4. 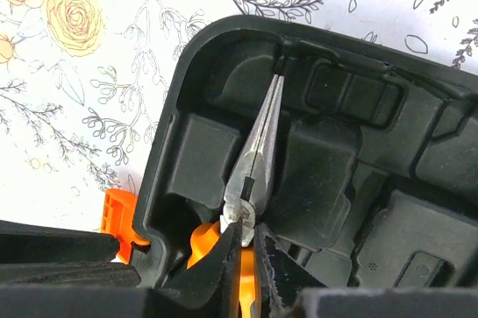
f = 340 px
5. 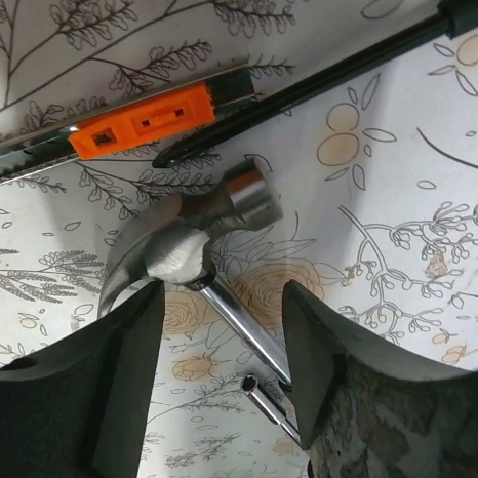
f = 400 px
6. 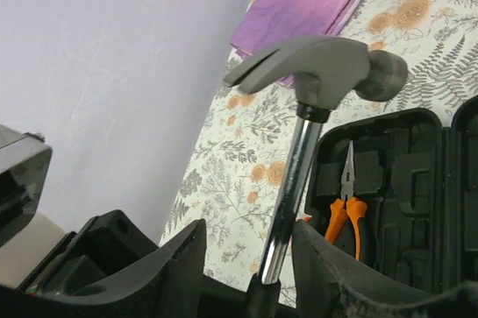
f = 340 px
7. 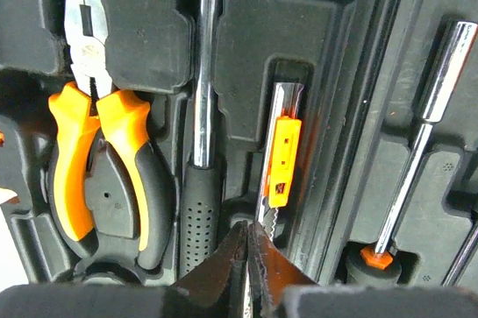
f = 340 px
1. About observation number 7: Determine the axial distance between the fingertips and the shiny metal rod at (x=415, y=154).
1.3 cm forward.
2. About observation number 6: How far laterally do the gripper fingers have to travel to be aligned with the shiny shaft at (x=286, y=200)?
Roughly 1.6 cm to the right for the shiny shaft at (x=286, y=200).
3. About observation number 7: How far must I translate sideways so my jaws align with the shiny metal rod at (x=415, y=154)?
I'd say 6.5 cm to the right.
